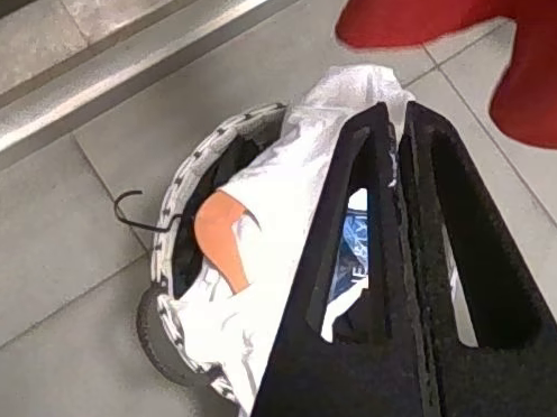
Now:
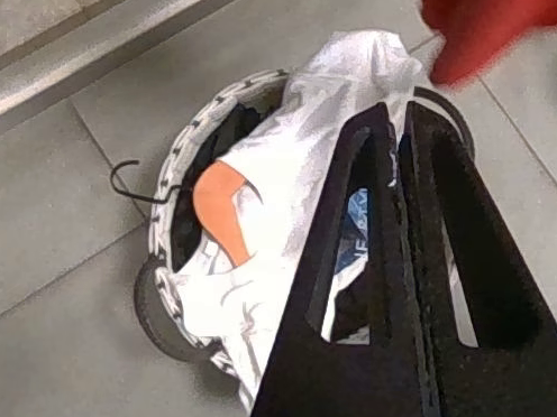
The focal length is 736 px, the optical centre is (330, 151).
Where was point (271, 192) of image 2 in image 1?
[269, 220]
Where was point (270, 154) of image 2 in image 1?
[268, 183]
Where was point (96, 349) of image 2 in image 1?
[96, 378]
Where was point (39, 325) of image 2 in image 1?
[41, 355]
